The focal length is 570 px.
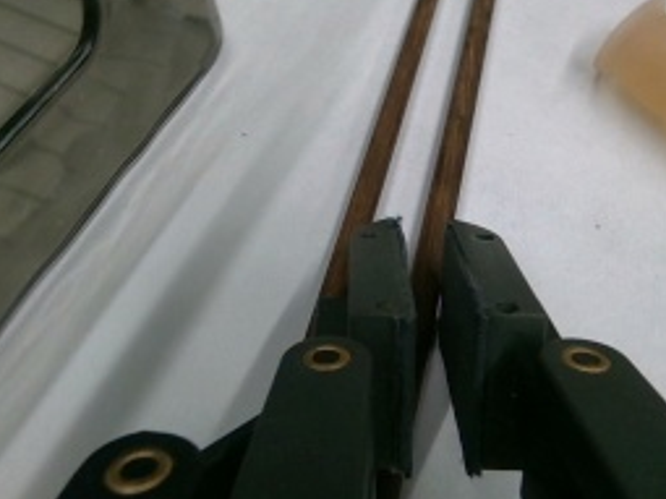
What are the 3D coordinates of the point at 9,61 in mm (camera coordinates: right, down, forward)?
(-78, -45, 139)

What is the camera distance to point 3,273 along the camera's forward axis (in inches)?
4.13

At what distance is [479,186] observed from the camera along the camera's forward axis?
121 mm

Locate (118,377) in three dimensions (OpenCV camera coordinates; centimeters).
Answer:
(-3.9, 2.4, 10.8)

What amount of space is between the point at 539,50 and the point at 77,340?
0.12 m

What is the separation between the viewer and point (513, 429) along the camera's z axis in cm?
7.3

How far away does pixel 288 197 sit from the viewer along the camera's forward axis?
0.400 feet

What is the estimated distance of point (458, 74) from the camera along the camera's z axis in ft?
0.44

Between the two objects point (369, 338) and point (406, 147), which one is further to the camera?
point (406, 147)

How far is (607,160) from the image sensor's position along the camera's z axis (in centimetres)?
12.3

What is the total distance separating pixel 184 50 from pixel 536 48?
0.09 m

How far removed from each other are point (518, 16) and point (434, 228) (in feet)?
0.24

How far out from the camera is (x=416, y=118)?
0.13 m

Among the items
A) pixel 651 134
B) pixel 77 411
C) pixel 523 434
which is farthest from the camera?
pixel 651 134

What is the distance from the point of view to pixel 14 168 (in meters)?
0.10

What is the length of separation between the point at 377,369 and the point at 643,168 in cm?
8.7

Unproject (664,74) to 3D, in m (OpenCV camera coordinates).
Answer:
(0.073, -0.039, 0.118)

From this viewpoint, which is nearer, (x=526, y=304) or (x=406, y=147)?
(x=526, y=304)

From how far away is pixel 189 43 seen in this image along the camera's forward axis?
124 millimetres

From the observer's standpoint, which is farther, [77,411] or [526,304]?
[77,411]

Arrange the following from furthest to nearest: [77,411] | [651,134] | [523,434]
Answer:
[651,134], [77,411], [523,434]

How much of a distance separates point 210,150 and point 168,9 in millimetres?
30

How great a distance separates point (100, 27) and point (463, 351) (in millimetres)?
81
